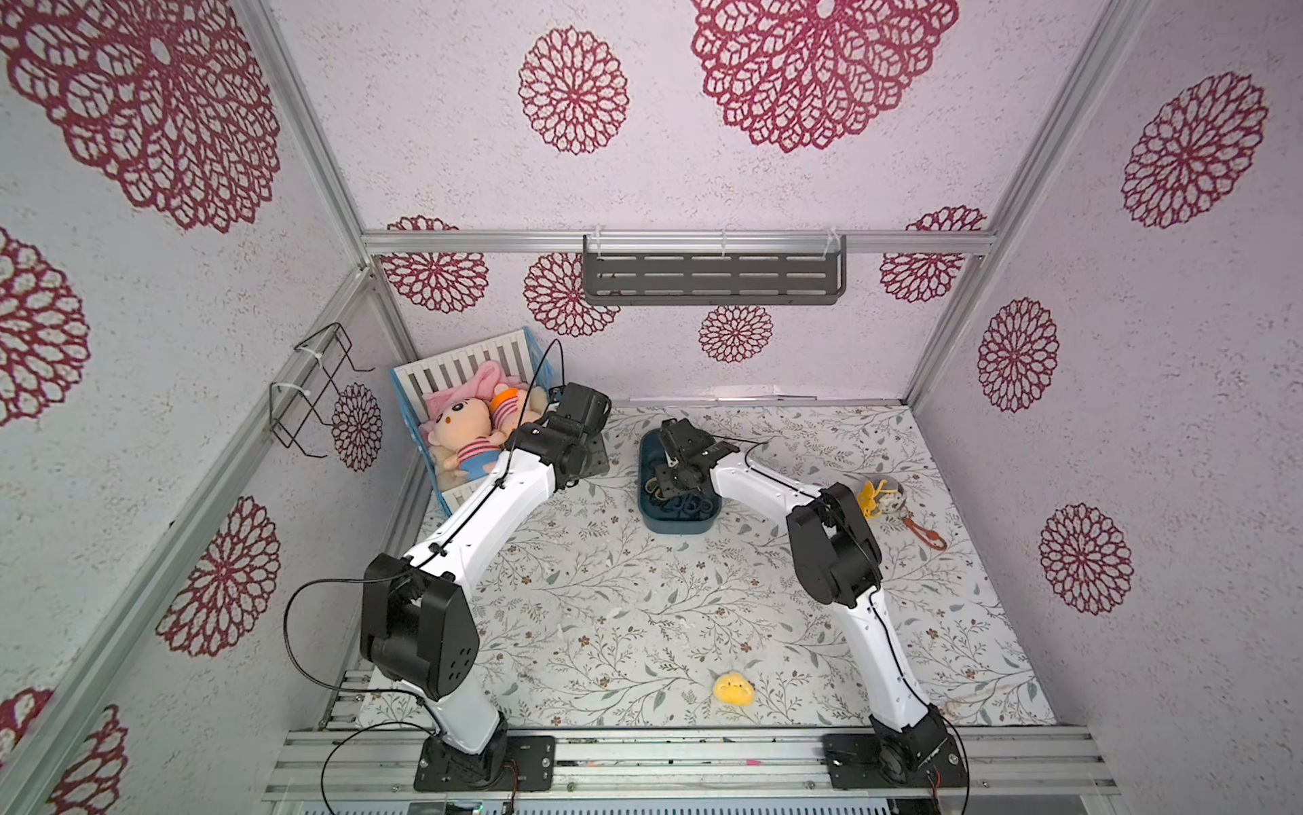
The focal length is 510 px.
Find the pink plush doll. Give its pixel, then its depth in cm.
(457, 420), 98.5 cm
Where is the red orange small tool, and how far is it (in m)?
(926, 535), 1.009 m
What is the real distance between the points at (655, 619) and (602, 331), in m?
0.632
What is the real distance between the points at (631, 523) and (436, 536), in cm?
56.7
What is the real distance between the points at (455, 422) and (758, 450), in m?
0.653
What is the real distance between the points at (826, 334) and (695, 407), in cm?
34.8
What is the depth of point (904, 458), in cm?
114.1
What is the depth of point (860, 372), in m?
1.244
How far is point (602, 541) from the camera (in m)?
1.001
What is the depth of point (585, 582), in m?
0.948
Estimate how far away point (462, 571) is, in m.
0.467
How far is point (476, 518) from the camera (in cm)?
51.0
